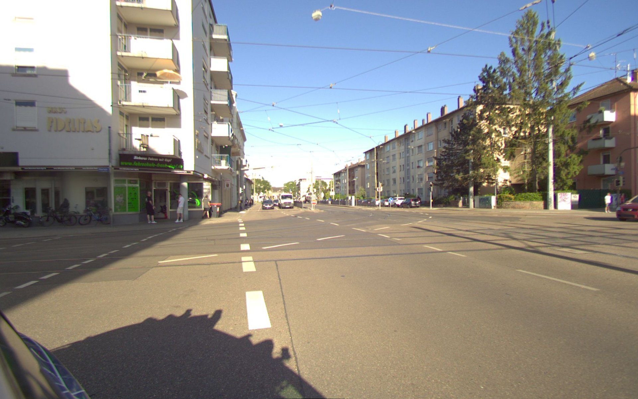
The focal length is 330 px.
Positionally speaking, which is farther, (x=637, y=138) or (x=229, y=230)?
(x=637, y=138)

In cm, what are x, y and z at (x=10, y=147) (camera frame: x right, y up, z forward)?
(-1577, 256, 1723)

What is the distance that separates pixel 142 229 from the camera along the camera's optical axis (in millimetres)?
16479

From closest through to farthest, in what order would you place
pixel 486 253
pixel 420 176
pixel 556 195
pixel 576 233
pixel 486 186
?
pixel 486 253, pixel 576 233, pixel 556 195, pixel 486 186, pixel 420 176

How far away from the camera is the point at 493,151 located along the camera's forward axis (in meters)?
38.9

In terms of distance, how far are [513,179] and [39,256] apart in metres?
53.5

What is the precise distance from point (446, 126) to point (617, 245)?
51394 mm

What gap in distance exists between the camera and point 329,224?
17098 mm

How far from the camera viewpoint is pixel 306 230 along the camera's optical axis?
1411 centimetres

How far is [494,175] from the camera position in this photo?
1542 inches

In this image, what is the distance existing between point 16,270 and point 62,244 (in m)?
4.56

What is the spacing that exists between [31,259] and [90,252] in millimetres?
1195

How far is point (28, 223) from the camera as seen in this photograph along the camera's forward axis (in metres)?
18.0

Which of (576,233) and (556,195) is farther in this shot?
(556,195)

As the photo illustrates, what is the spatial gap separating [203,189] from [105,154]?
823 centimetres

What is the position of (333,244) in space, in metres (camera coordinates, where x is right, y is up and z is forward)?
(0.56, -1.28, 9.56)

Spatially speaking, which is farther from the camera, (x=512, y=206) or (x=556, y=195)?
(x=512, y=206)

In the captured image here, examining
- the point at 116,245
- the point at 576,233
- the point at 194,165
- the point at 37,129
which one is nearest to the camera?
the point at 116,245

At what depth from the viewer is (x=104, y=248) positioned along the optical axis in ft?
31.6

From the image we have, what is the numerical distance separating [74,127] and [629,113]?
48328 mm

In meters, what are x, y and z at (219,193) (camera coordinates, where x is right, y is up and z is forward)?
(-9.93, 0.51, 34.66)

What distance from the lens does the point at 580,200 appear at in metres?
32.9

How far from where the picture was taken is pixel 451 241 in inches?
385
